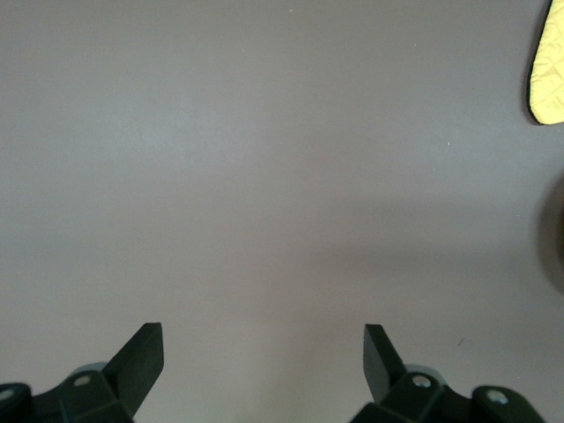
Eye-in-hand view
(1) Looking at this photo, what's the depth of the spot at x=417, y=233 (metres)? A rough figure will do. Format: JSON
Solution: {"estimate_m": 0.63}
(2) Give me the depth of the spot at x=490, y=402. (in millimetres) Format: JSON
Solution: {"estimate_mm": 94}
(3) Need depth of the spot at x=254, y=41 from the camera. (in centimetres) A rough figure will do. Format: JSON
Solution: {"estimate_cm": 59}
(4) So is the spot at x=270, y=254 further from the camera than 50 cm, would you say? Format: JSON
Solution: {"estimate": true}
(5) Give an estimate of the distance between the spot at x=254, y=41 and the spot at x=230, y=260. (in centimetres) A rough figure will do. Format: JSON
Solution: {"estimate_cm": 39}
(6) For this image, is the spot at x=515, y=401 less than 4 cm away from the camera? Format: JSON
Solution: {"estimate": false}
